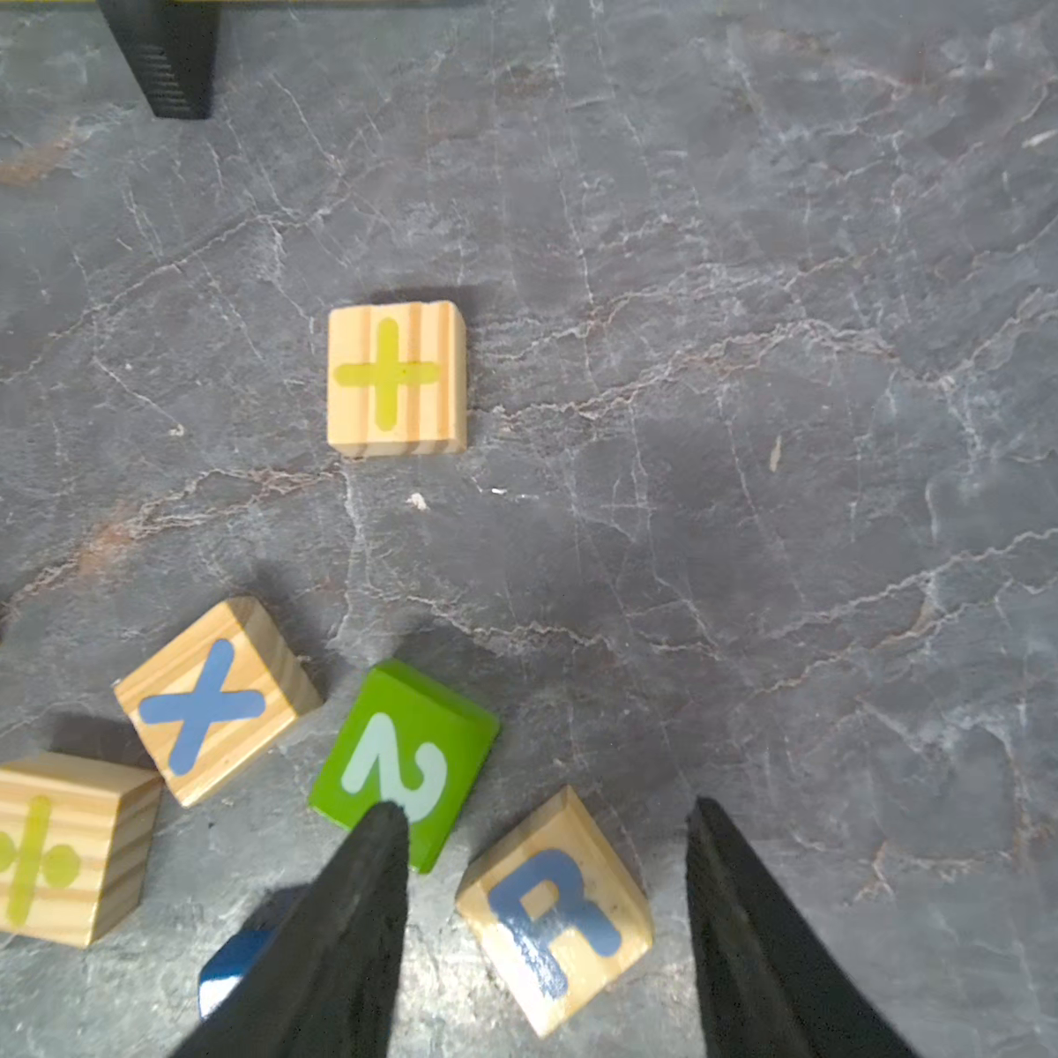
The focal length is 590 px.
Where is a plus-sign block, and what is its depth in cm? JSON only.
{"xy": [393, 346], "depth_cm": 13.3}
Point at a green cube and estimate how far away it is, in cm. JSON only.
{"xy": [411, 751], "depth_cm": 12.2}
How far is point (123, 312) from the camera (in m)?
0.15
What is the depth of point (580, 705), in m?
0.14
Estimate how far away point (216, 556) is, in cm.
14.4
